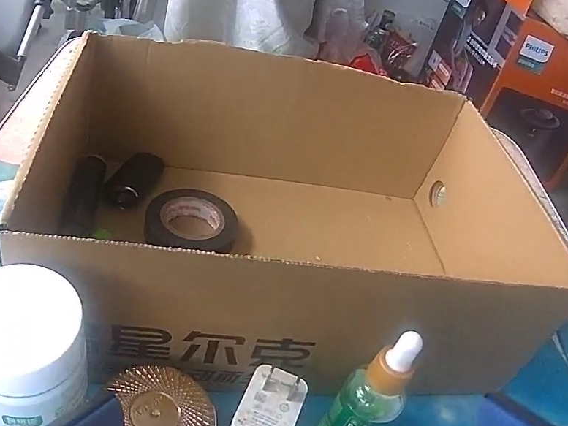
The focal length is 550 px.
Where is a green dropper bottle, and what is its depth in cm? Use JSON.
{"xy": [368, 401], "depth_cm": 27.2}
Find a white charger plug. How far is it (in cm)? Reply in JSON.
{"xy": [264, 423], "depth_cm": 25.9}
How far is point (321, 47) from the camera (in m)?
1.59
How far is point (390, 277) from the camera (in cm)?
25.9
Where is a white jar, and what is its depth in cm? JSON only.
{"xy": [20, 343], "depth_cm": 18.3}
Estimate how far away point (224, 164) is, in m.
0.46
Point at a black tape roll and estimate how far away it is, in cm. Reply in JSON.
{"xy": [192, 220], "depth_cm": 41.1}
